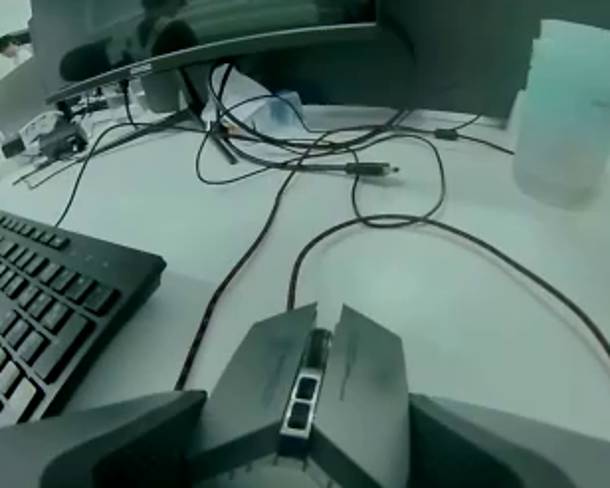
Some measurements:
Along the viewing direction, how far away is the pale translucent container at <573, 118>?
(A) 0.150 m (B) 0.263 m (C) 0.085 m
(A)
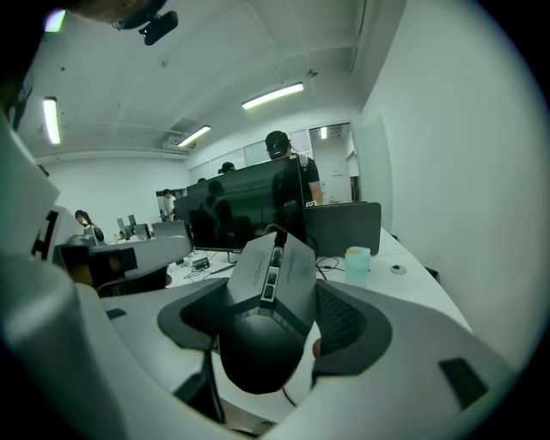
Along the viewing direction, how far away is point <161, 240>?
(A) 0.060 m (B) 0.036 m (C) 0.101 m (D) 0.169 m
(C)
